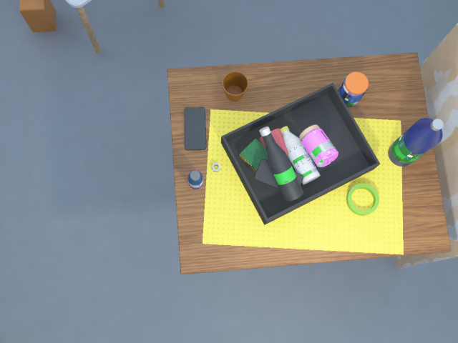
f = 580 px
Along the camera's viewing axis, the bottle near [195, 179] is 6 feet out.
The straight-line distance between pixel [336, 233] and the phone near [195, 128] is 2 feet.
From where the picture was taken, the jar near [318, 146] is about 6 feet away.
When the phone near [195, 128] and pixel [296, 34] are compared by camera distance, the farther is pixel [296, 34].
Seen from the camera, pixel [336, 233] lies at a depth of 6 feet.
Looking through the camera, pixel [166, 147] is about 9 feet away.
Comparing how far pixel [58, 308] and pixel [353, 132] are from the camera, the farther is pixel [58, 308].
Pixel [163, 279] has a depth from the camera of 8 feet.
